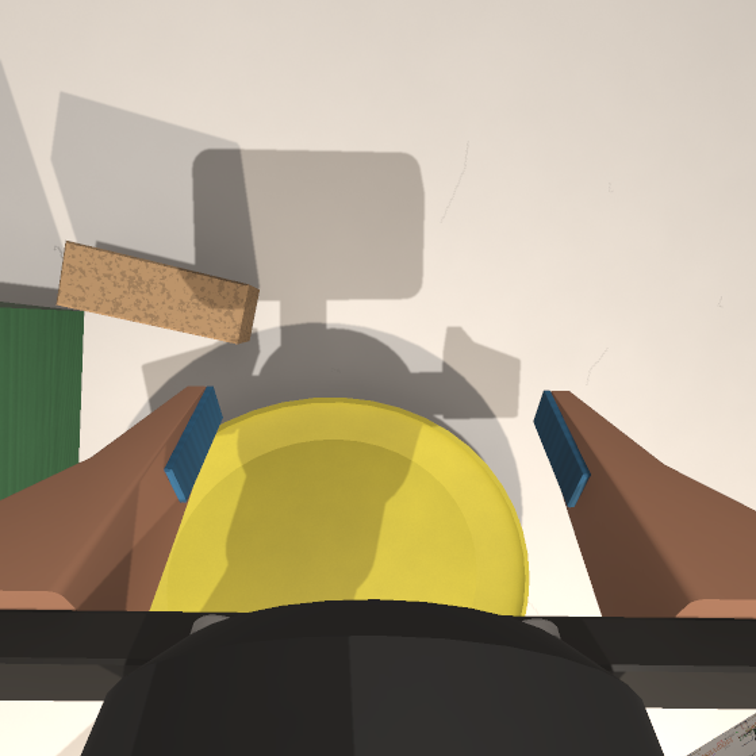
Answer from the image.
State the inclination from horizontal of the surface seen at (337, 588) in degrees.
0°
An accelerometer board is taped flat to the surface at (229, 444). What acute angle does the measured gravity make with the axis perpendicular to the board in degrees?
28°
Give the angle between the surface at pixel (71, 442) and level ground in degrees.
90°
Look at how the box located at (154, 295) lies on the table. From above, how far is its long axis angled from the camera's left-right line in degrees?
13°
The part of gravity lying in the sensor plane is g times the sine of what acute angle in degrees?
11°
